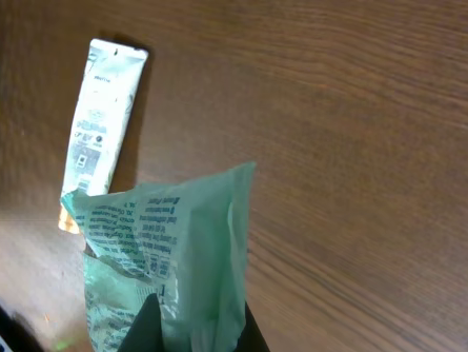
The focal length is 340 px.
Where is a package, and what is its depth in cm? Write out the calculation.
Pixel: (116, 61)
Edges: (74, 115), (126, 127)
Apparent span = sqrt((126 - 74)^2 + (127 - 115)^2) = 53 px
Physical span ≈ 6.2 cm
Distance from the camera = focal length * physical span / apparent span = 340 * 6.2 / 53 = 39.8 cm
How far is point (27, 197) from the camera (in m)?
0.514
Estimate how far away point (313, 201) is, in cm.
27.7
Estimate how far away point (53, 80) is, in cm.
46.1
